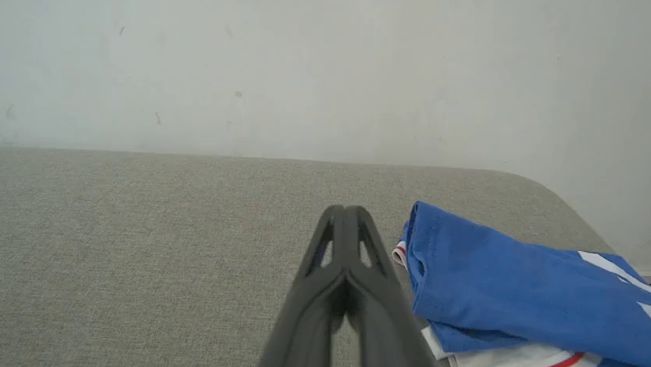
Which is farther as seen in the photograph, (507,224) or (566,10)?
(566,10)

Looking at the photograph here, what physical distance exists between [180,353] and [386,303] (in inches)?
8.56

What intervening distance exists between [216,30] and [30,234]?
1.113 ft

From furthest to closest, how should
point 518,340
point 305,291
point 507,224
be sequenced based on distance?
point 507,224 > point 518,340 > point 305,291

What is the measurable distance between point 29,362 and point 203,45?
0.431m

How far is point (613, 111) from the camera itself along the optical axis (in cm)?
57.7

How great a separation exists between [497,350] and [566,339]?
43 millimetres

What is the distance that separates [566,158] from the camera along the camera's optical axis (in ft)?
2.043

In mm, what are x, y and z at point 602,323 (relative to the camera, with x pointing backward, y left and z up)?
(-244, -183, -93)

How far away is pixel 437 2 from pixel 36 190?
51.5 cm

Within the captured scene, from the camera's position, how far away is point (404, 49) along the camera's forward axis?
538 millimetres

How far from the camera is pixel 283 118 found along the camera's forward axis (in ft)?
1.970

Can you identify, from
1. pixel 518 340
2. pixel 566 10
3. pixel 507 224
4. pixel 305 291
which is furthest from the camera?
pixel 566 10

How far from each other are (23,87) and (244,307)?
553 millimetres

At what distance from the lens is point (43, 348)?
0.240 meters

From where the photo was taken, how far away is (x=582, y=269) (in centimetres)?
29.1

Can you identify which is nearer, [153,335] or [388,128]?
[153,335]

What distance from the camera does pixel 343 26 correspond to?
0.524 meters

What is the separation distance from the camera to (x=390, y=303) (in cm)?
7.0

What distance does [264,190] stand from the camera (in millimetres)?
411

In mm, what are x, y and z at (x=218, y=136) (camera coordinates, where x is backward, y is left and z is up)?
(-620, 170, 75)

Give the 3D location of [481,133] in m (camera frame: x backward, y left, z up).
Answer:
(-0.605, -0.251, 0.080)
